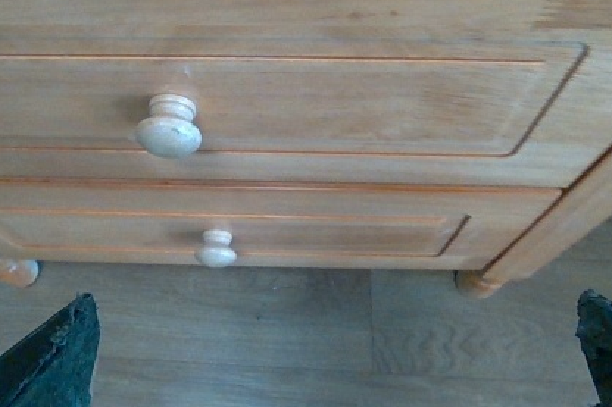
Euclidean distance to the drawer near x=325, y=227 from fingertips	250 millimeters
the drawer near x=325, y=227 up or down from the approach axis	down
